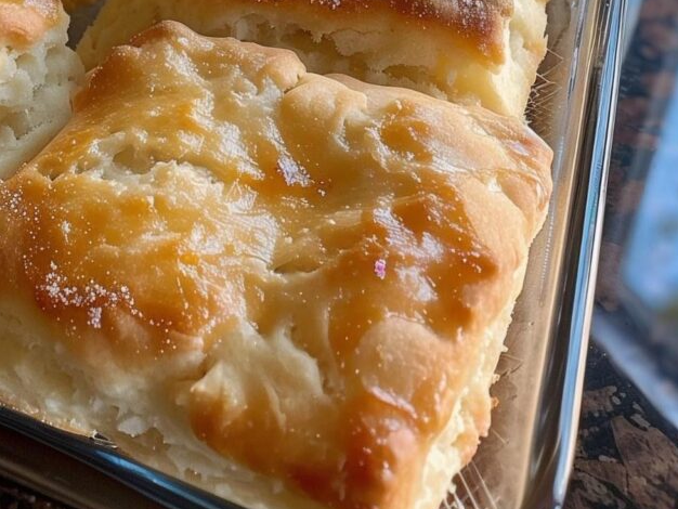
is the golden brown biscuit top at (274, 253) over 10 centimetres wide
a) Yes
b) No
b
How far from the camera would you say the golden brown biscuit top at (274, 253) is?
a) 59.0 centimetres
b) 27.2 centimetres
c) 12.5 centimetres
b
